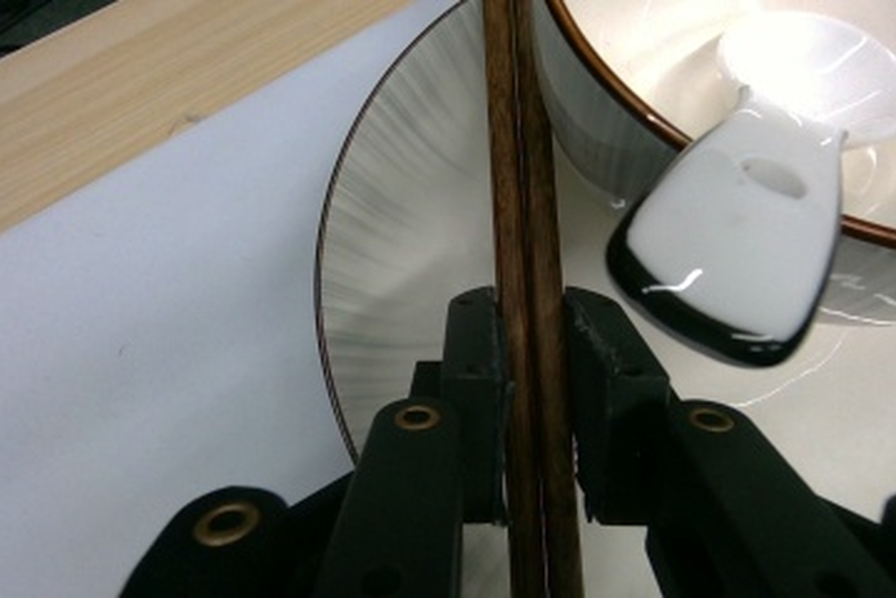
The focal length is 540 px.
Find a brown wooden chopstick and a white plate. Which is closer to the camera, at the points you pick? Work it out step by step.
Brown wooden chopstick: pixel (543, 499), depth ≈ 8.3 cm
White plate: pixel (879, 409), depth ≈ 12.0 cm
Depths: 8.3 < 12.0
Answer: brown wooden chopstick
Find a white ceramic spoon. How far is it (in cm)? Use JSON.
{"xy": [723, 242], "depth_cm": 4.5}
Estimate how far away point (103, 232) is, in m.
0.150
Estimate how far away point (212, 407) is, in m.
0.132
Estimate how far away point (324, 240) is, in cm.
11.1
